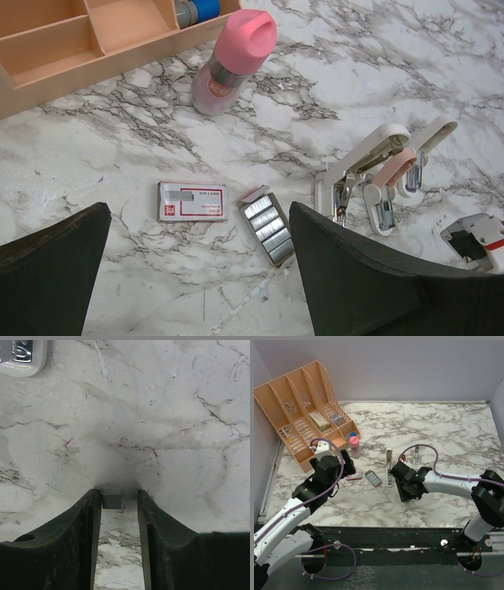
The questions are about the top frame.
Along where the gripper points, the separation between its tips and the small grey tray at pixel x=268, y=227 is 83 mm.
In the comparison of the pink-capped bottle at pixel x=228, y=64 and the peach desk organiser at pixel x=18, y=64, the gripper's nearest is the pink-capped bottle.
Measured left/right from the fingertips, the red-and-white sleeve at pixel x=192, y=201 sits 12 mm left.
